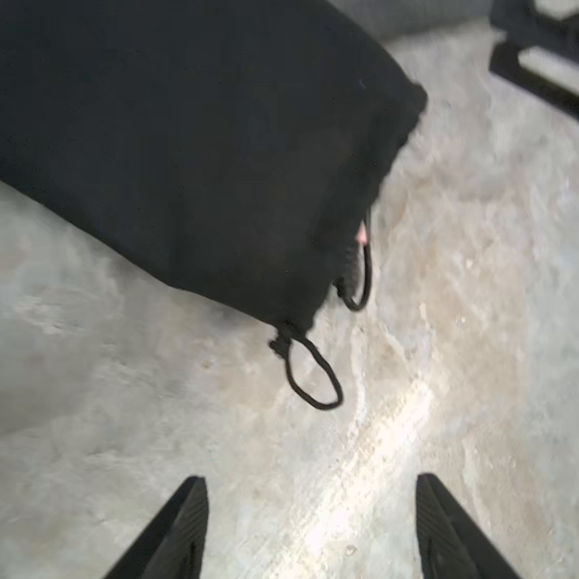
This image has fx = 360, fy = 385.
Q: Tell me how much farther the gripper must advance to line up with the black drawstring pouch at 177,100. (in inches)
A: roughly 5.4in
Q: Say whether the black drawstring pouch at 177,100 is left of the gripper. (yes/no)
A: yes
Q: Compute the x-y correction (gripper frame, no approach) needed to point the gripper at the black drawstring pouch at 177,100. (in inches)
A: left by 2.7in and up by 3.4in
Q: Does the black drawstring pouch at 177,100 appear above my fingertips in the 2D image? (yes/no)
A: yes
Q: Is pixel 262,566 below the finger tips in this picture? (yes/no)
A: yes
